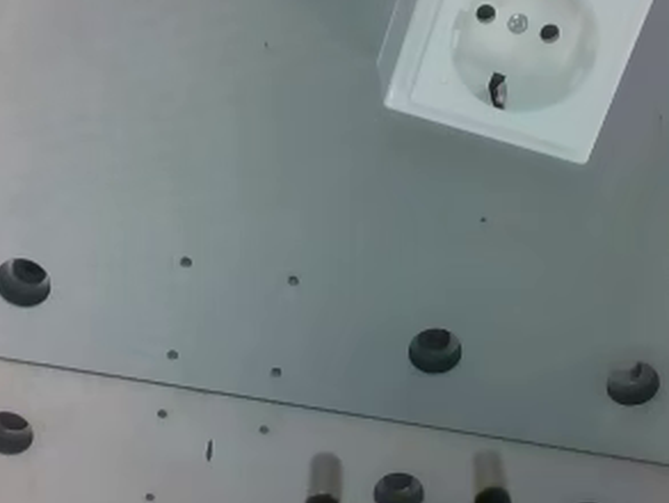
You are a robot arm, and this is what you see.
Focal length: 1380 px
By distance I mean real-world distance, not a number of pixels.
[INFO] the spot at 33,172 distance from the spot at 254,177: 3 in
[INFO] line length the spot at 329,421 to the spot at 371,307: 2 in
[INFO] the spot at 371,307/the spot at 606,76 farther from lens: the spot at 371,307
